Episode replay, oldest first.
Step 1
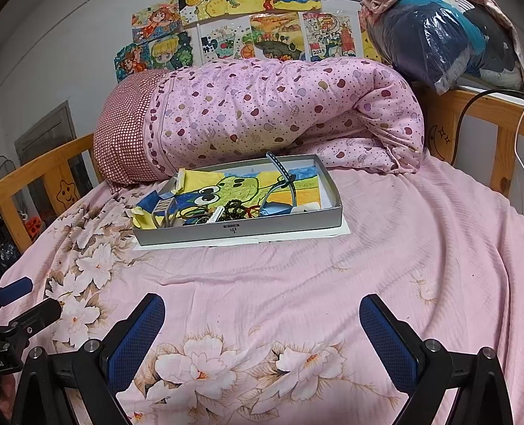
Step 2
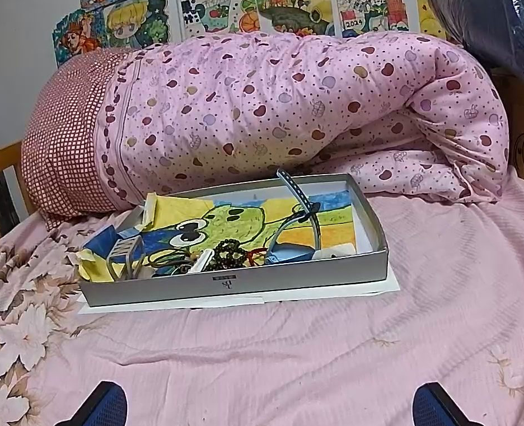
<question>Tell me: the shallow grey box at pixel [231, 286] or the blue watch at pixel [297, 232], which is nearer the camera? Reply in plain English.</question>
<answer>Between the shallow grey box at pixel [231, 286] and the blue watch at pixel [297, 232], the lens is nearest to the shallow grey box.</answer>
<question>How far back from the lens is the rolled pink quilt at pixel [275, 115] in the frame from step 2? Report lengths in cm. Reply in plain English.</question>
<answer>The rolled pink quilt at pixel [275, 115] in the frame from step 2 has a depth from the camera of 48.8 cm.</answer>
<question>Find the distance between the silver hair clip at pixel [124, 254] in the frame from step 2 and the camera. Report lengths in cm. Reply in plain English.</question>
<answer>The scene depth at the silver hair clip at pixel [124, 254] in the frame from step 2 is 36.2 cm.</answer>
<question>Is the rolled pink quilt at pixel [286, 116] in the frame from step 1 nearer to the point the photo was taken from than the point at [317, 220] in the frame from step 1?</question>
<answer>nope</answer>
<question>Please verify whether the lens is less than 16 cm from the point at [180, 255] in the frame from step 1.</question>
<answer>nope</answer>
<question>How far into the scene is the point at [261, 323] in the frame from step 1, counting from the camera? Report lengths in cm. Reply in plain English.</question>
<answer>The range from the camera to the point at [261, 323] in the frame from step 1 is 21.3 cm.</answer>
